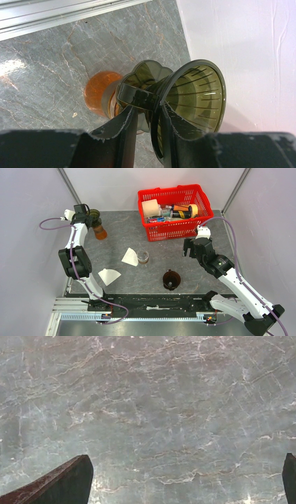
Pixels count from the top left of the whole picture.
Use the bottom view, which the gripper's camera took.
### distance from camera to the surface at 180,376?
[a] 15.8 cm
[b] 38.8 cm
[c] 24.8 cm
[b] 38.8 cm

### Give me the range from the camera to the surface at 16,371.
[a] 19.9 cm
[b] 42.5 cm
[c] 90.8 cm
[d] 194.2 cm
[b] 42.5 cm

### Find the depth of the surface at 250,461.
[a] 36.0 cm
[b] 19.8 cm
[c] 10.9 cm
[a] 36.0 cm

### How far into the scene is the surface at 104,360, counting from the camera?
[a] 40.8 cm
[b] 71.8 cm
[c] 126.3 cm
[a] 40.8 cm

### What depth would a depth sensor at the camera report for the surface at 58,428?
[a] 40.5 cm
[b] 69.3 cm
[a] 40.5 cm

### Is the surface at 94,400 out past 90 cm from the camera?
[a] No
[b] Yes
[a] No

